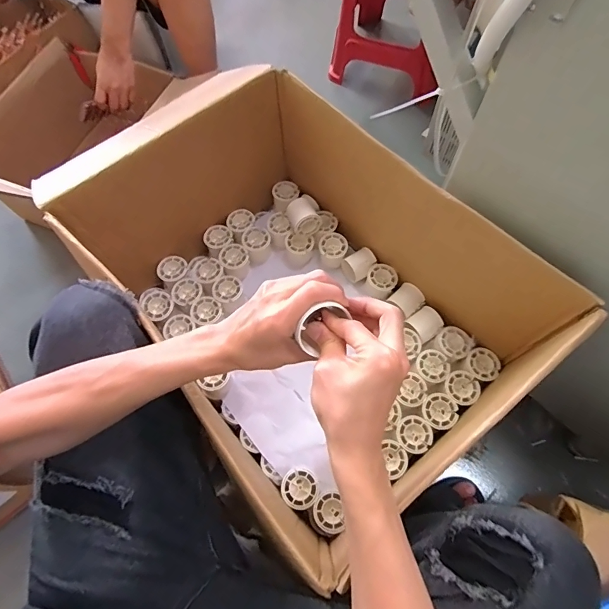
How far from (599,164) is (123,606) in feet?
2.986

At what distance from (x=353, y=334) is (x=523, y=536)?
20.5 centimetres

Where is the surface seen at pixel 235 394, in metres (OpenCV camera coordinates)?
(-0.119, 0.156, 0.671)

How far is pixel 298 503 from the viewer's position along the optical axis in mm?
570

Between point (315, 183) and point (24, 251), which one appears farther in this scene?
point (24, 251)

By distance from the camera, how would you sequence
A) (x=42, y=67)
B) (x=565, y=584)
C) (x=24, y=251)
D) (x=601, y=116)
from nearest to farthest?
(x=565, y=584), (x=601, y=116), (x=42, y=67), (x=24, y=251)

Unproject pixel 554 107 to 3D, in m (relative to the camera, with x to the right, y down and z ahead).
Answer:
(0.427, -0.336, 0.655)

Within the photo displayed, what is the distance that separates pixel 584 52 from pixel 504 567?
69.7cm

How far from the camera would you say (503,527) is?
1.032 feet

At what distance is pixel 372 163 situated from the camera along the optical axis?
2.149 feet

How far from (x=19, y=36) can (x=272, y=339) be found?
4.021 ft

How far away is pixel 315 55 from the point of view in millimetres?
1776

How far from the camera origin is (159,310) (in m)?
0.702

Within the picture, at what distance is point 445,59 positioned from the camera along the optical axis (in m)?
0.443

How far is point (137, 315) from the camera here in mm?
438

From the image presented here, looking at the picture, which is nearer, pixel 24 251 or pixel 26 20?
pixel 26 20

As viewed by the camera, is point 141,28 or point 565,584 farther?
point 141,28

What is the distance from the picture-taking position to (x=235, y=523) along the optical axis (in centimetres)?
58.8

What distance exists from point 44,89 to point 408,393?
1167 mm

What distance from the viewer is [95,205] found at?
56.9 cm

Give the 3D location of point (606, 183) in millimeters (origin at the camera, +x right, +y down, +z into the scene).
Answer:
(513, -205, 652)

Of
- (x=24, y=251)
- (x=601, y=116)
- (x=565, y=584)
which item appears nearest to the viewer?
(x=565, y=584)

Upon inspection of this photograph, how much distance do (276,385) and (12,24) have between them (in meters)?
1.189
